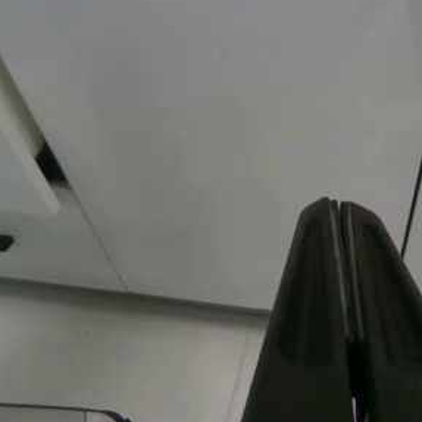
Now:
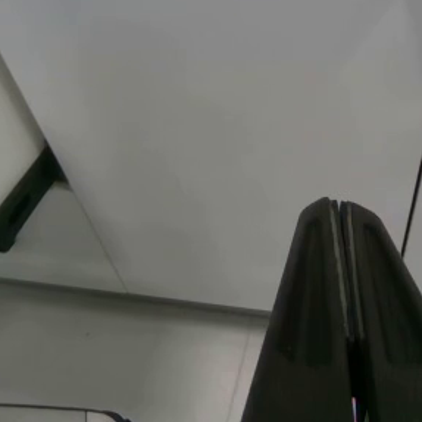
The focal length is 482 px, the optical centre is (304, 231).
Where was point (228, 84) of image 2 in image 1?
[227, 83]
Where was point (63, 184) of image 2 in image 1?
[63, 183]
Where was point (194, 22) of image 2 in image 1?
[193, 21]
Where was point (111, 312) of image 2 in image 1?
[110, 311]
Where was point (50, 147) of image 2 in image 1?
[49, 146]
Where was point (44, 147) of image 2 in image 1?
[43, 146]
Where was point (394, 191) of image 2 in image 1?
[394, 193]
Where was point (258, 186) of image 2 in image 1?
[257, 185]
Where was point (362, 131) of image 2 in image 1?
[362, 131]
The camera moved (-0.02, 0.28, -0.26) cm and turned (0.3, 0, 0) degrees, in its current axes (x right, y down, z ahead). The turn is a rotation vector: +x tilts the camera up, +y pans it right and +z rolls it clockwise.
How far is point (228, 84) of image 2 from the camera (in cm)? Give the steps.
Match in image 1: (227, 83)
Lens distortion: small
With the camera's turn undone = (227, 83) rotated by (-0.3, 0, 0) degrees = (227, 86)
Disparity in y = 86 - 84 = 2 px, too small to triangulate
Depth ≈ 41.2 cm
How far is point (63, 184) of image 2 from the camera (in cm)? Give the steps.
Match in image 1: (63, 183)
Lens distortion: small
With the camera's turn undone = (63, 183) rotated by (-0.3, 0, 0) degrees = (63, 186)
Disparity in y = 186 - 184 = 2 px, too small to triangulate
Depth ≈ 55.1 cm
